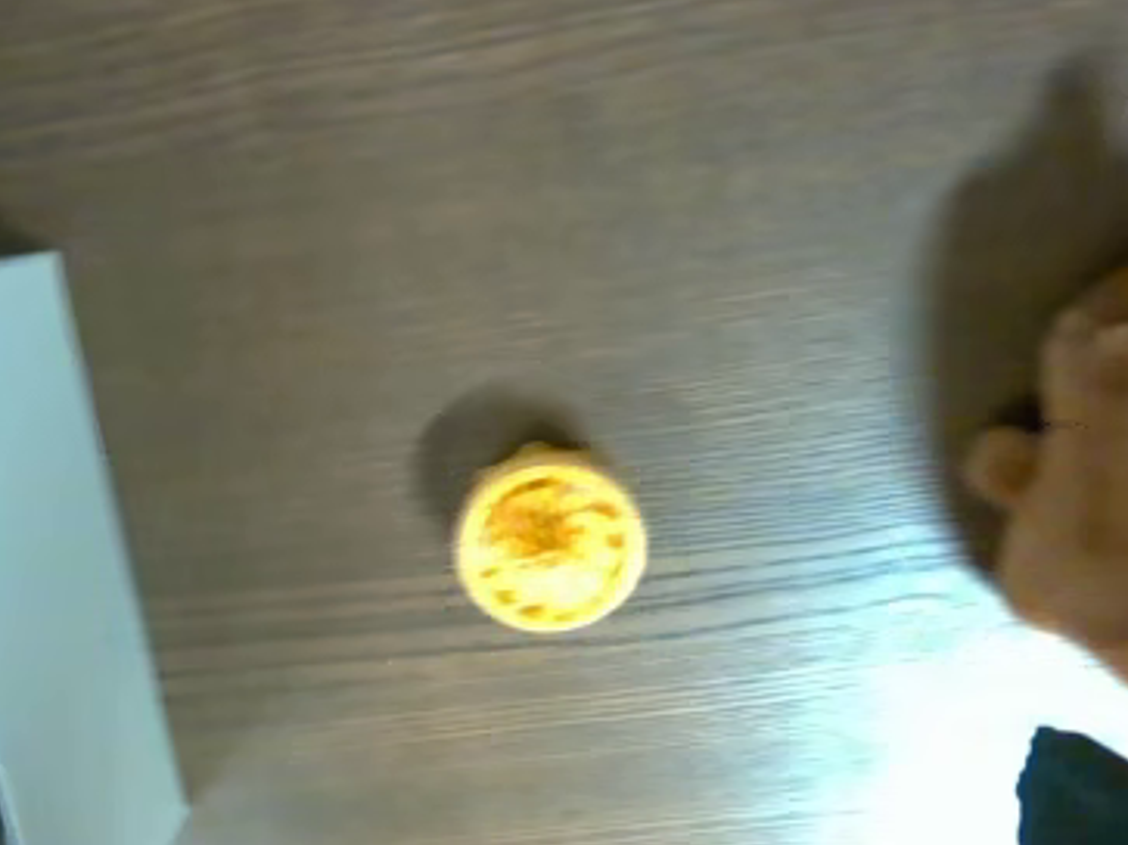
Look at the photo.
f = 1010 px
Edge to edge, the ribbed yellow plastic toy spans 0.05 m.
